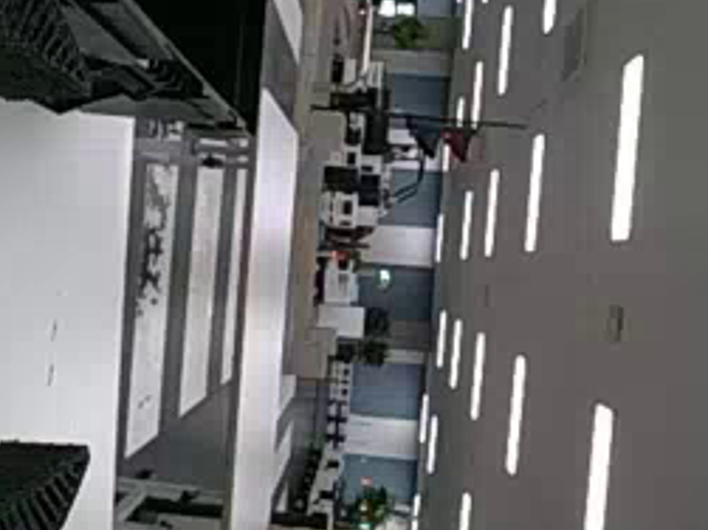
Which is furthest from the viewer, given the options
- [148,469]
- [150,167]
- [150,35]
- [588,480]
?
[588,480]

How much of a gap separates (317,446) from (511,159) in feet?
24.018

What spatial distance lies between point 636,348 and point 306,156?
445.3 centimetres

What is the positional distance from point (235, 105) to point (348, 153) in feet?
29.662

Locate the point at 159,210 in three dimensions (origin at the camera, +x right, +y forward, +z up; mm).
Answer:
(-901, 2780, 255)

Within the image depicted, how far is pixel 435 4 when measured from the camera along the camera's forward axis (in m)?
11.051

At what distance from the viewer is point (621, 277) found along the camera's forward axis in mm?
4311

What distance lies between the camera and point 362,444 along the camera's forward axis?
12491 millimetres

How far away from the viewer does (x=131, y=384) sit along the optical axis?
8.481 ft

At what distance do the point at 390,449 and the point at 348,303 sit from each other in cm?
379.7

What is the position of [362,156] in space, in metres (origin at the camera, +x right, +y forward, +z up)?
(0.122, 10.052, 1.774)

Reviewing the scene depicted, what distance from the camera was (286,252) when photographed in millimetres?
1741

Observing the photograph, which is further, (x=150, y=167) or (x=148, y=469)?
(x=148, y=469)

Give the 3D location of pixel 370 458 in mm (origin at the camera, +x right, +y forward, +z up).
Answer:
(327, 12447, -3937)

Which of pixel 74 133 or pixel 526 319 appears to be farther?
pixel 526 319

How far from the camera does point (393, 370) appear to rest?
12.396m

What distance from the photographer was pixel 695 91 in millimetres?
3550

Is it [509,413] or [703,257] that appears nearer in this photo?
[703,257]

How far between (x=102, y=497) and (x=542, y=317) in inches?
232.33

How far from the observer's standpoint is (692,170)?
11.422ft

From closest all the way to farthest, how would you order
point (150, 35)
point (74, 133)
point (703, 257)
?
point (150, 35), point (74, 133), point (703, 257)

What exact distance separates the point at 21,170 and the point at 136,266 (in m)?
2.243

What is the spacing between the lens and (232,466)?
128.2 centimetres
